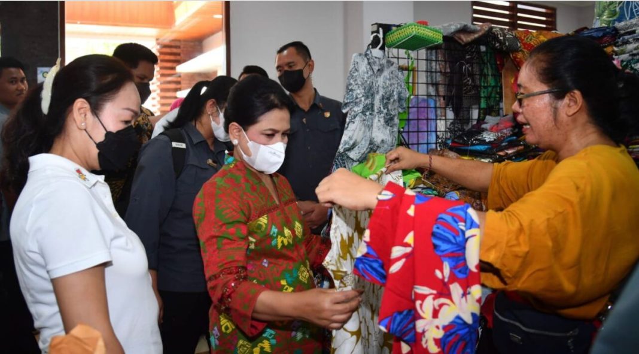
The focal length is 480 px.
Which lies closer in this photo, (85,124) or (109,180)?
(85,124)

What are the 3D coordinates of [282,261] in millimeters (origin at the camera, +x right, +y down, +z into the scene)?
(-133, 305, 1744)

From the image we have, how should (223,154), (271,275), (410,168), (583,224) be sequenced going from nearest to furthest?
(583,224) → (271,275) → (410,168) → (223,154)

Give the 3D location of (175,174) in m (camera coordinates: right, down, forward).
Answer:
(-0.67, -0.01, 2.26)

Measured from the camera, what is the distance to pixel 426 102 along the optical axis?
272 cm

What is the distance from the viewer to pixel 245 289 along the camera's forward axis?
146 cm

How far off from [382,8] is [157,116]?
277 centimetres

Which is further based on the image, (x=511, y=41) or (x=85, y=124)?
(x=511, y=41)

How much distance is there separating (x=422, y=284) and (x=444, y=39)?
1811 millimetres

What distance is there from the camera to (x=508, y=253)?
47.2 inches

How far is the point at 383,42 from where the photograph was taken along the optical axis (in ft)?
7.99

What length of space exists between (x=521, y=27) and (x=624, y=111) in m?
6.90

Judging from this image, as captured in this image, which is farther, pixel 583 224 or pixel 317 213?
pixel 317 213

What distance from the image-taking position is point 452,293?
4.02 ft

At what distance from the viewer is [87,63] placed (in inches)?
54.9

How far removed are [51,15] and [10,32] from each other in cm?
41

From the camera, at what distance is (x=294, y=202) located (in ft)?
6.40

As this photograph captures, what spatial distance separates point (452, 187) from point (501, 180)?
382 millimetres

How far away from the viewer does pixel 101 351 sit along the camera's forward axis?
82 cm

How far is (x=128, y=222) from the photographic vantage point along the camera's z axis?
2.16 meters

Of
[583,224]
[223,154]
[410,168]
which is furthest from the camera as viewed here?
[223,154]

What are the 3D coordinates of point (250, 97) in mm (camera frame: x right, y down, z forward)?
(-259, -299, 1812)

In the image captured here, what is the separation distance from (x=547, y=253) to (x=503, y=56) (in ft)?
6.24
